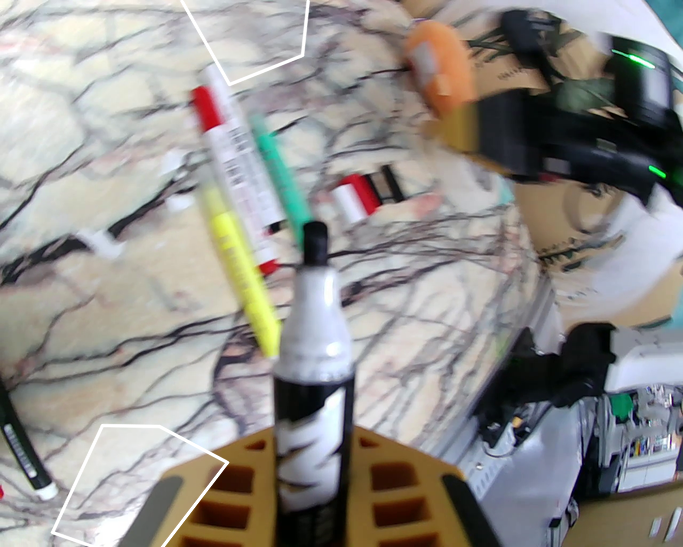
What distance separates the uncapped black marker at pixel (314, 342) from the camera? It's roughly 5.5 cm from the lens.
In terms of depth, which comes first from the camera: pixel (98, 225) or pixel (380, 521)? Closer: pixel (380, 521)
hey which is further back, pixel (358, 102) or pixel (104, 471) Pixel (358, 102), I'd say.
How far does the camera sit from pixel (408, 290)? It's about 31.3 cm away.
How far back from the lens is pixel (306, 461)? 5.4 cm or so.
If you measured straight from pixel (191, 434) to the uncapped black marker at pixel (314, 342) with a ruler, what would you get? That's roughly 16.5 cm.
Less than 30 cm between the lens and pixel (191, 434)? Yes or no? Yes.
